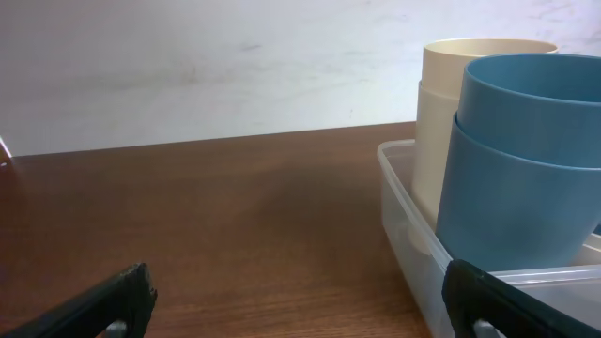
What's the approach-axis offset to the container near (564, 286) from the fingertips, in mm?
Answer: 56
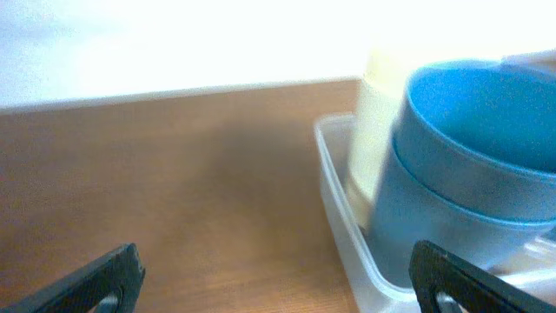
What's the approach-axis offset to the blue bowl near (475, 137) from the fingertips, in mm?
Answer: 99
